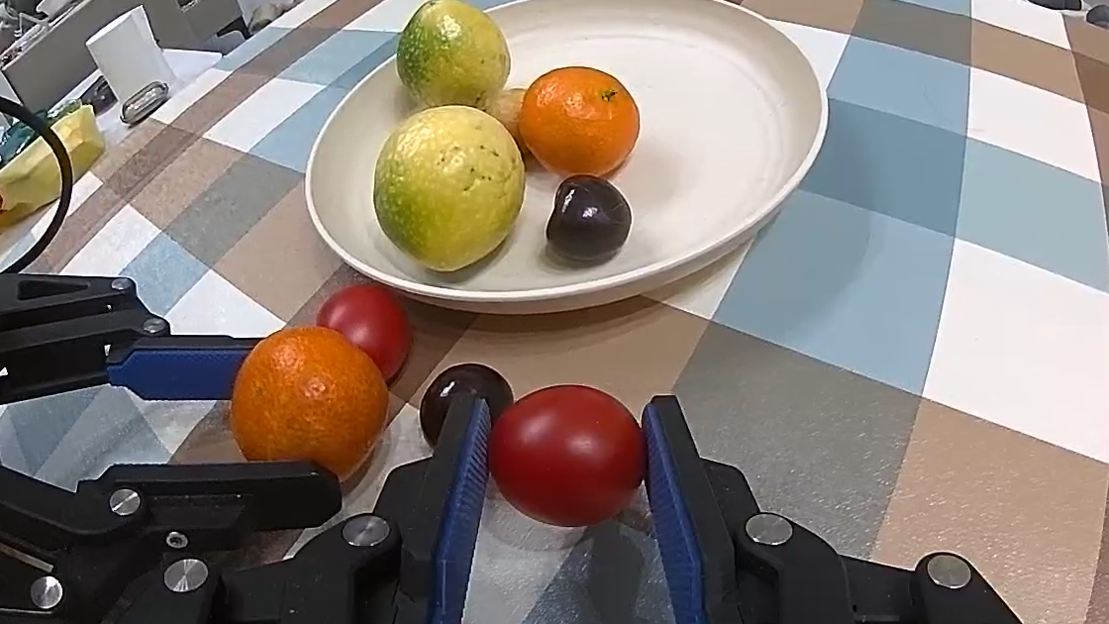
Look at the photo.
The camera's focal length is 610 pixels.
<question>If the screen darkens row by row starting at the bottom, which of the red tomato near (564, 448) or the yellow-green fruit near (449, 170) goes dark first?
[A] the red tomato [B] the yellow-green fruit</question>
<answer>A</answer>
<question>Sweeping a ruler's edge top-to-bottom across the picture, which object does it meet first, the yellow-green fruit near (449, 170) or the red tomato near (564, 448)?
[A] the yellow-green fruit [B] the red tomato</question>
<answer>A</answer>
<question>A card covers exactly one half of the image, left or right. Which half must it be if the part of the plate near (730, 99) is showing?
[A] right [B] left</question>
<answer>B</answer>
